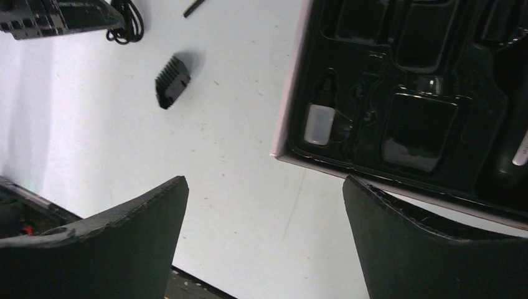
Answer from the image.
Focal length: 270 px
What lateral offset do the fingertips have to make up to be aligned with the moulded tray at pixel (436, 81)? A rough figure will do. Right 0.12 m
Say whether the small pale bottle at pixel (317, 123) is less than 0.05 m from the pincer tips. No
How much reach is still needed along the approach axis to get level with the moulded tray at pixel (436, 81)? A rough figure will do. Approx. 0.08 m
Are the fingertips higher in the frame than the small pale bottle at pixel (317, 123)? No
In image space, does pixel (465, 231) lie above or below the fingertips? Below
